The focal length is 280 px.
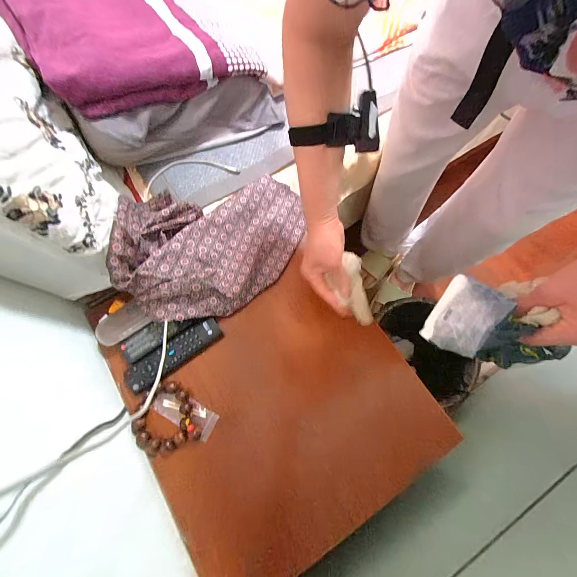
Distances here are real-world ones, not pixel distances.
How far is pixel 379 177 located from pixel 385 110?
6.39 inches

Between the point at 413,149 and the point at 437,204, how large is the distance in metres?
0.33

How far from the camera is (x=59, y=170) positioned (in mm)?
356

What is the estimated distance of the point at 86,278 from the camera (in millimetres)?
414

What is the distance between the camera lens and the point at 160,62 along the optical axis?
430mm

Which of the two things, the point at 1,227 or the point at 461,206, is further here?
the point at 461,206

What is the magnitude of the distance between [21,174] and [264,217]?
32.3 centimetres

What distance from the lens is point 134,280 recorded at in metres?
0.40

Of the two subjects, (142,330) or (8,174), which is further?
(142,330)

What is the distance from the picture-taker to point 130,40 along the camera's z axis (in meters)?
0.45

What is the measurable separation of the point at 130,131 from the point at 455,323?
1.790 feet

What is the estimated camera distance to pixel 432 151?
497 mm

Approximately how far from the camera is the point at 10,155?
0.974ft

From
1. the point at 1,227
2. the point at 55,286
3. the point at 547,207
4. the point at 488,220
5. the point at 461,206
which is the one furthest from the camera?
the point at 461,206

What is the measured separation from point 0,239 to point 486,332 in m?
0.52

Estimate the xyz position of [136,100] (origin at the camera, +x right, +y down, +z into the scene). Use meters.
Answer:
(-0.239, -0.295, 0.439)

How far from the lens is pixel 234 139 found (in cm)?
56.2

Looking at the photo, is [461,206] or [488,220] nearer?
[488,220]

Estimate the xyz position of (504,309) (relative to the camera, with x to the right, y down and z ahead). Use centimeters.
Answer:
(21.7, 2.1, 28.1)

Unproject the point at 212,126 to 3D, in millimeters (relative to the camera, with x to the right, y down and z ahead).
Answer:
(-149, -315, 545)

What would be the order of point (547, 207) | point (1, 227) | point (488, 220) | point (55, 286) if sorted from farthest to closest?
point (488, 220) > point (547, 207) > point (55, 286) > point (1, 227)

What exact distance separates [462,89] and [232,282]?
18.00 inches

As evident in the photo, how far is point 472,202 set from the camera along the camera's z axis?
57.2 cm
